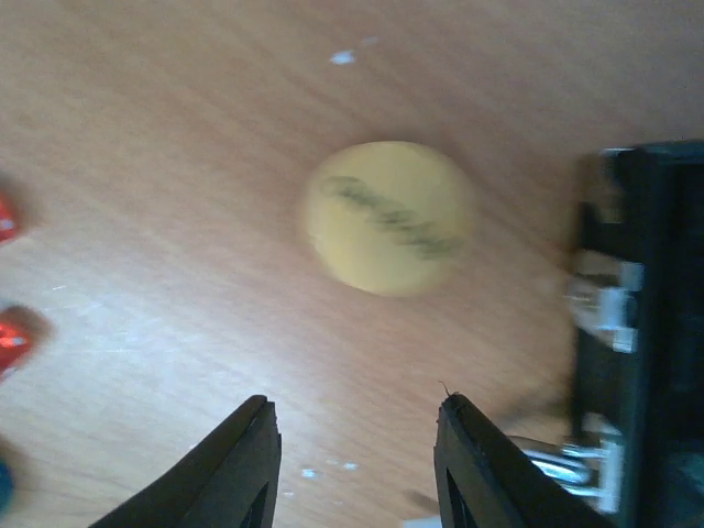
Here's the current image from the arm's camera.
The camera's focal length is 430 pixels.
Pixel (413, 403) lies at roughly 15.7 centimeters from the camera.
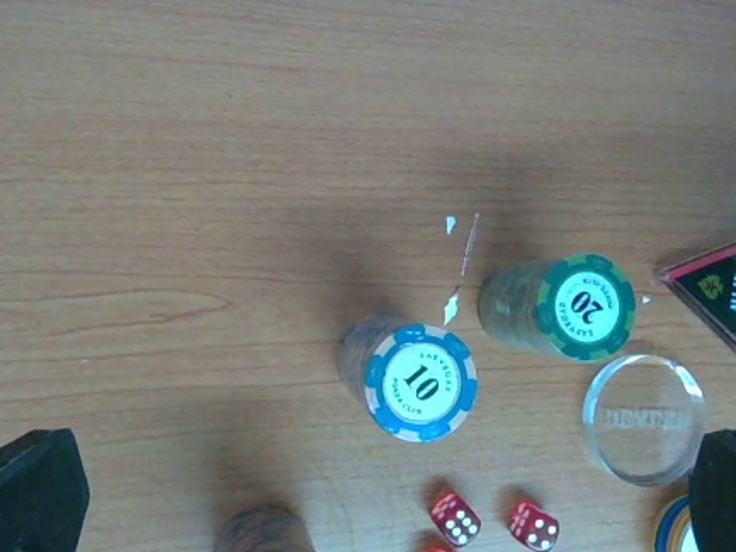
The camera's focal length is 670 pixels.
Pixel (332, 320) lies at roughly 29.2 centimeters from the camera.
